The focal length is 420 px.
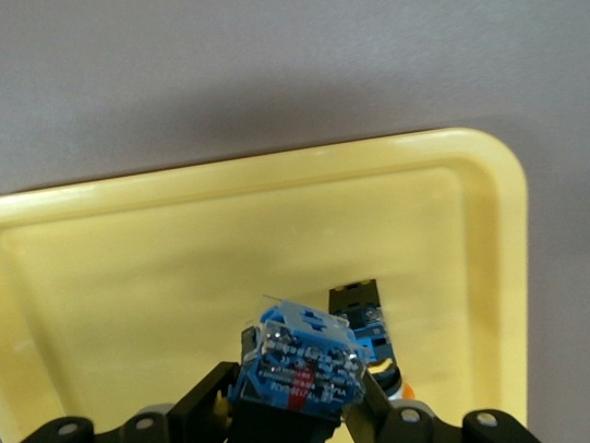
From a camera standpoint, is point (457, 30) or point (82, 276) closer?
point (457, 30)

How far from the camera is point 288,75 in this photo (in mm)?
222

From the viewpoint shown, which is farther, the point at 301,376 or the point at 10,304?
the point at 10,304

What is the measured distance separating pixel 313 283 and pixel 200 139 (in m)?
0.107

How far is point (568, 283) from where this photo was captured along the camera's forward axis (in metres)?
0.241

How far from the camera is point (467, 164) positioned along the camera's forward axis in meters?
0.209

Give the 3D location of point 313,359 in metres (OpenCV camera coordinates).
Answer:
(0.005, 0.039, 0.120)

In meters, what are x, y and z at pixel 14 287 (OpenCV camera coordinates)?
(-0.179, 0.042, 0.278)

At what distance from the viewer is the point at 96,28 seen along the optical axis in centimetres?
22.5

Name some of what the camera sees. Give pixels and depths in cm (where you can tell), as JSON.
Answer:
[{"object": "orange cap", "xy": [408, 392]}, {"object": "black-and-blue button", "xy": [295, 369], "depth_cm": 11.8}]

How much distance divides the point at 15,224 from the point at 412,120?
23.9 centimetres

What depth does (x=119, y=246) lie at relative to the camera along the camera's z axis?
0.861 feet

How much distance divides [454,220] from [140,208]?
7.20 inches

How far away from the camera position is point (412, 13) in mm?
207

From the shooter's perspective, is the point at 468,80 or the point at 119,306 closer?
the point at 468,80

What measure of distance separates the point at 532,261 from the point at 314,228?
12.9 cm

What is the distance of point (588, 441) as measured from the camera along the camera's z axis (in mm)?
273

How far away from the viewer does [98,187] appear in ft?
0.741
